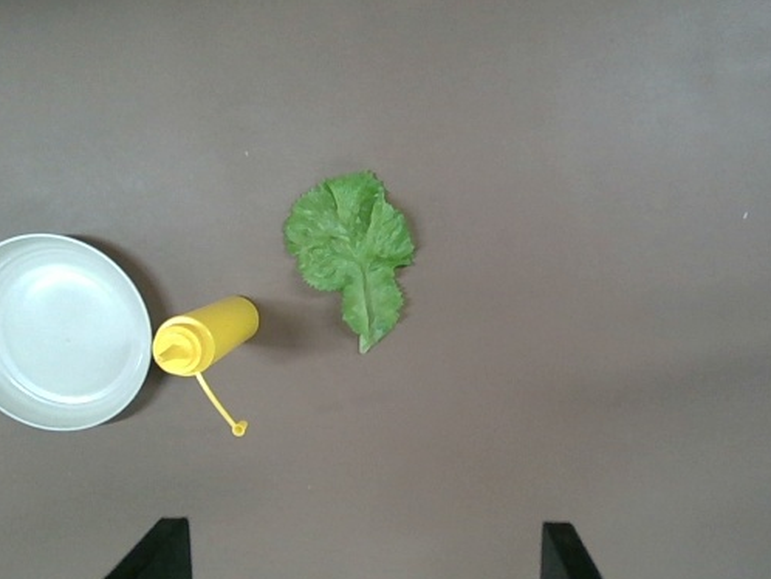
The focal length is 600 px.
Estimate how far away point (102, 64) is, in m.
0.570
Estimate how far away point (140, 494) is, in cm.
65.7
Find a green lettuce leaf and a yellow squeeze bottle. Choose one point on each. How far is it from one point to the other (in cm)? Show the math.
Green lettuce leaf: at (347, 237), depth ≈ 57.9 cm
Yellow squeeze bottle: at (192, 339), depth ≈ 46.5 cm
Difference across the image ≈ 14.4 cm
Depth difference = 57.9 - 46.5 = 11.4 cm
Total distance = sqrt(difference across the image^2 + depth difference^2) = sqrt(14.4^2 + 11.4^2) = 18.4 cm
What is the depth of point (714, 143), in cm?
55.1
